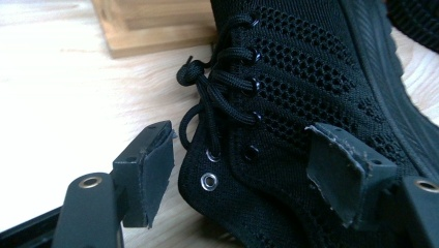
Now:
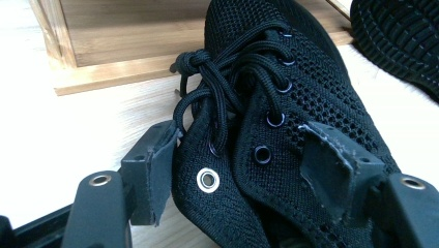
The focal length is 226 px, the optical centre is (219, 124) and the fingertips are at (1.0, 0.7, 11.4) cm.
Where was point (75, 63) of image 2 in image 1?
[126, 27]
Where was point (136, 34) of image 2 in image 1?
[178, 2]
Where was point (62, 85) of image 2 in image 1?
[117, 47]
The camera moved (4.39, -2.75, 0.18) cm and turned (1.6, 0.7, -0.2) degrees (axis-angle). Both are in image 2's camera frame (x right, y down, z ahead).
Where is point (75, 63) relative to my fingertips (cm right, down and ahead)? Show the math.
Same point in image 1: (126, 27)
Lens distortion: small
Corrected for the turn = (126, 27) rotated by (-1.6, -0.7, 0.2) degrees = (124, 34)
Parallax in x = 124 - 75 = 49 px
Pixels from centre = 124 - 219 = -95 px
Depth = (focal length * move right - pixels from centre * move ahead) / parallax = (226 * 4.39 - (-95) * 0.18) / 49 = (992.14 - (-17.1)) / 49 = 1009.24 / 49 = 20.6 cm
Right of the camera: about -13.4 cm
Down from the camera: about -5.6 cm
From the fingertips = (right, down, depth) - fingertips = (-13.4, -5.6, 20.6) - (1.0, 0.7, 11.4) = (-14.4, -6.3, 9.2) cm
Between the fingers? no
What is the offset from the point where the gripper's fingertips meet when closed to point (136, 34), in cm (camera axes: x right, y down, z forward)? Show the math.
Same point in image 1: (178, 2)
Lens distortion: small
Corrected for the turn = (178, 2) rotated by (-1.6, -0.7, 0.2) degrees = (176, 10)
Parallax in x = 176 - 136 = 40 px
Pixels from centre = 176 - 219 = -43 px
Depth = (focal length * move right - pixels from centre * move ahead) / parallax = (226 * 4.39 - (-43) * 0.18) / 40 = (992.14 - (-7.74)) / 40 = 999.88 / 40 = 25.0 cm
Right of the camera = (x - centre x) * depth / focal length = (136 - 219) * 25.0 / 226 = -9.2 cm
Down from the camera = (y - centre y) * depth / focal length = (34 - 124) * 25.0 / 226 = -10.0 cm
From the fingertips = (right, down, depth) - fingertips = (-9.2, -10.0, 25.0) - (1.0, 0.7, 11.4) = (-10.2, -10.7, 13.6) cm
Between the fingers? no
